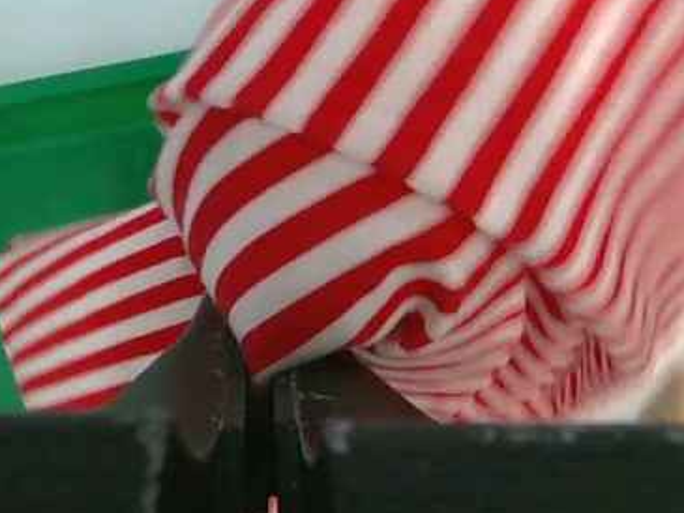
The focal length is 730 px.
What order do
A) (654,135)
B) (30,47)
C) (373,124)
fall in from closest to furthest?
(373,124)
(654,135)
(30,47)

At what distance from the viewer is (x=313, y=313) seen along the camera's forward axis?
0.327 feet

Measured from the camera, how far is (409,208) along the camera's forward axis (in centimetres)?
10.1

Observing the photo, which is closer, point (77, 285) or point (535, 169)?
point (535, 169)

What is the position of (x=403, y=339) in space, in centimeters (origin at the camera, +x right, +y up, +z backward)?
(0.9, -1.2, -11.3)

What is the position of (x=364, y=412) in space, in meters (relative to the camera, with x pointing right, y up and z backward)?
(0.002, -0.017, -0.081)

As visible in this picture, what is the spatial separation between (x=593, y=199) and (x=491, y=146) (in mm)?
22

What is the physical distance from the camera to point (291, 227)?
10.1 centimetres

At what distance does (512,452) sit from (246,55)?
0.082 metres

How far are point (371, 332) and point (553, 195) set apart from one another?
33 mm

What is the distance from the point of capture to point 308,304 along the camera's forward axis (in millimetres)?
100

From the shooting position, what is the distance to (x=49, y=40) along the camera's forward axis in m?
0.416

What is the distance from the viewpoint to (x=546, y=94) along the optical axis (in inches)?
4.17

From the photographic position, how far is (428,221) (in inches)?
4.01

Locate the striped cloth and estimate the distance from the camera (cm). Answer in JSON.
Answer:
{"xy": [454, 118], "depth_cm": 10.2}

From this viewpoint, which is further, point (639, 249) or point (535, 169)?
point (639, 249)

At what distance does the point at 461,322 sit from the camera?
11.5 centimetres
